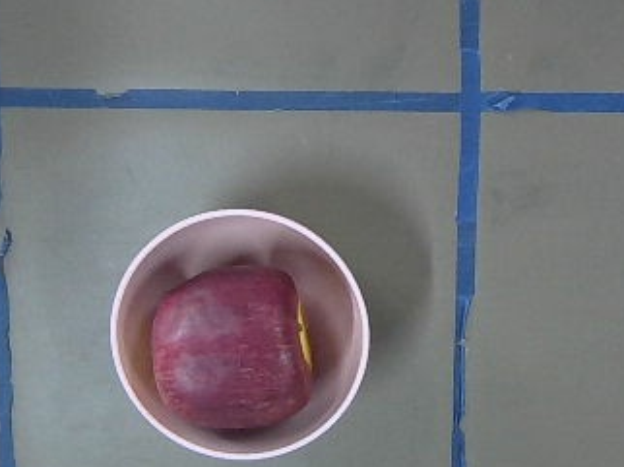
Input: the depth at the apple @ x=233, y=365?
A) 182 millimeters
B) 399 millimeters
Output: B
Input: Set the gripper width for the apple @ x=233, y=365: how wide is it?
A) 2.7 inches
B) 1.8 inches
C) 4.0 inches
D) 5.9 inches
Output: A
